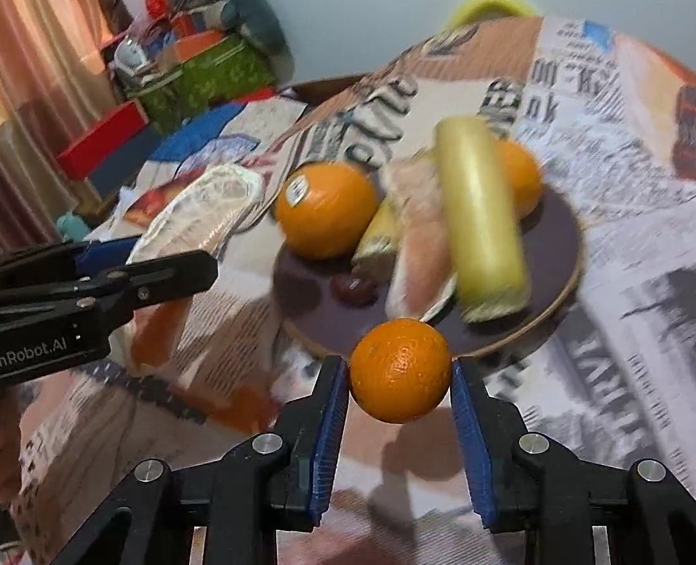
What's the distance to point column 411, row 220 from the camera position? 8.4 inches.
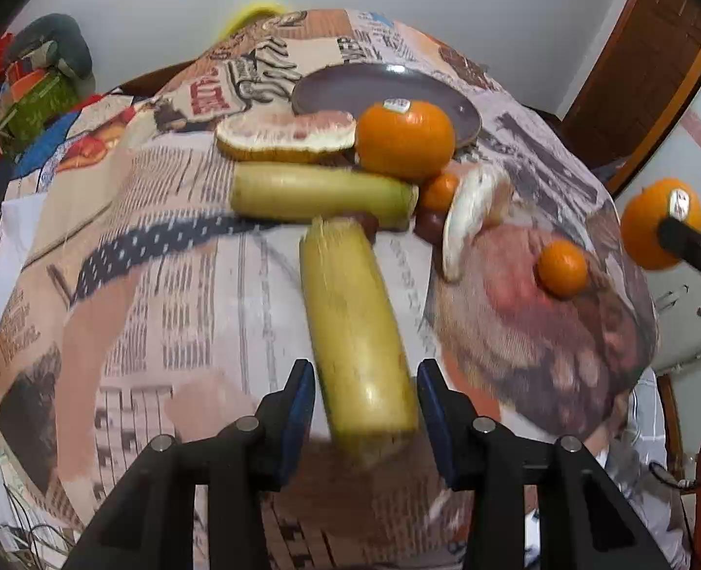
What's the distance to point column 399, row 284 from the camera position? 6.3 inches.
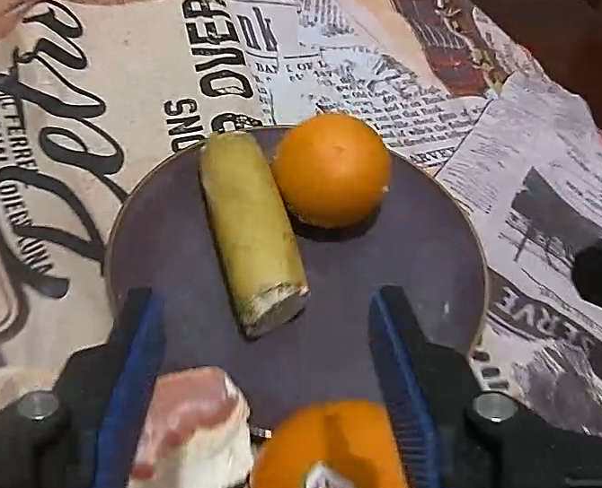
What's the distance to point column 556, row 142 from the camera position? 15.9 inches.
